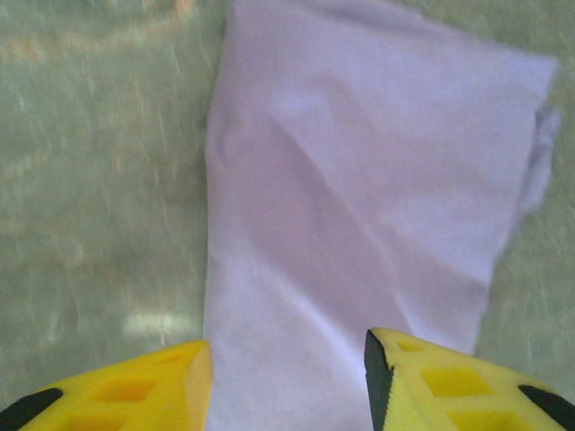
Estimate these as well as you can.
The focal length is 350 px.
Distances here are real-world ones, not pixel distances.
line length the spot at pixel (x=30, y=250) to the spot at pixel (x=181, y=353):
14.2 cm
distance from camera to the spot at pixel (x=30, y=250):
17.7 cm
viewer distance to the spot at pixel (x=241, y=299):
19.4 cm
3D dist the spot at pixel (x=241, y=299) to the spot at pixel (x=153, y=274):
5.1 cm
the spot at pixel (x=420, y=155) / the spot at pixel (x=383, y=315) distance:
9.8 cm
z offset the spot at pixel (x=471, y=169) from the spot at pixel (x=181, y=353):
13.5 cm
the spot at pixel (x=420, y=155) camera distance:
20.1 cm
